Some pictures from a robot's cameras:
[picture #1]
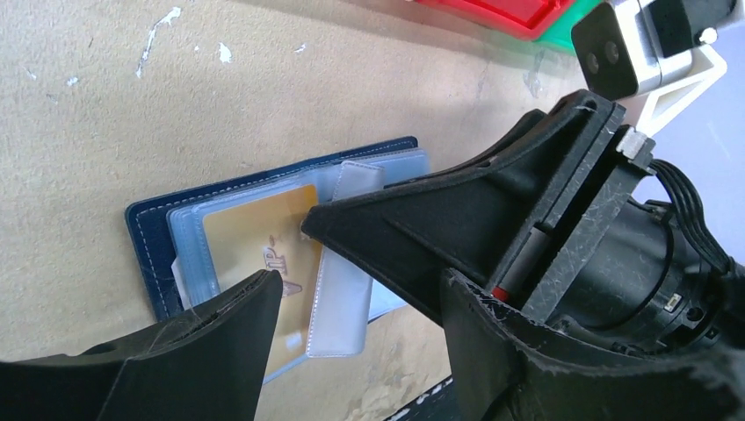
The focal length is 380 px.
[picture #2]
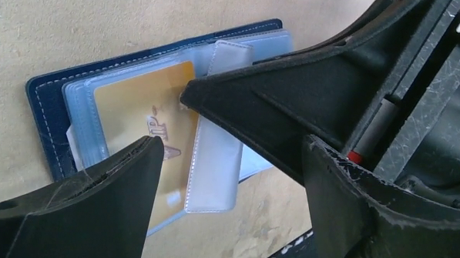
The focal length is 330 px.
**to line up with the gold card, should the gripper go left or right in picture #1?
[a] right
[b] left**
[b] left

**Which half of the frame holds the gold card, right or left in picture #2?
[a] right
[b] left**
[b] left

